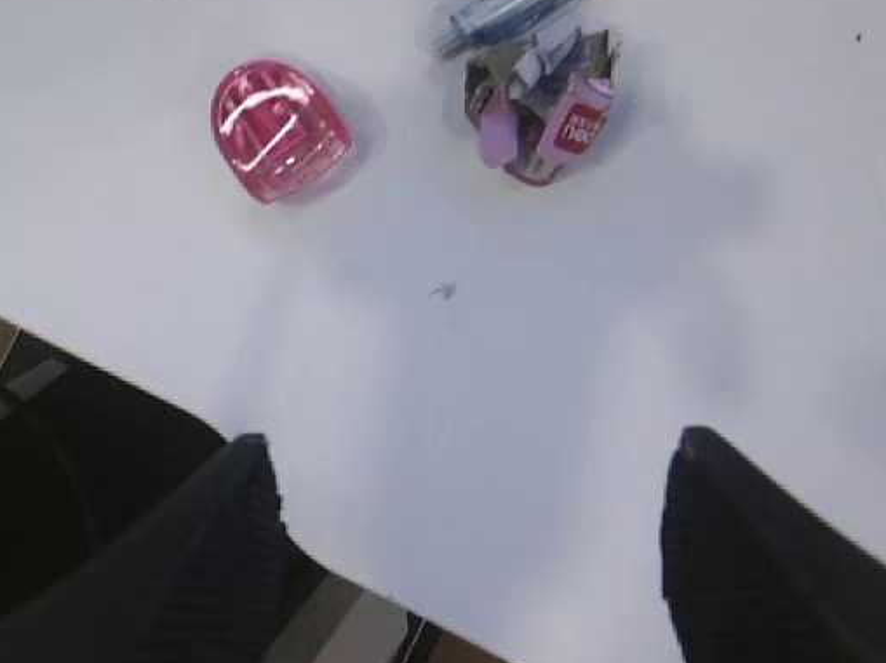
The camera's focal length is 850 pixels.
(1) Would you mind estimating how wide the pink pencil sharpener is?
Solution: 3.7 cm.
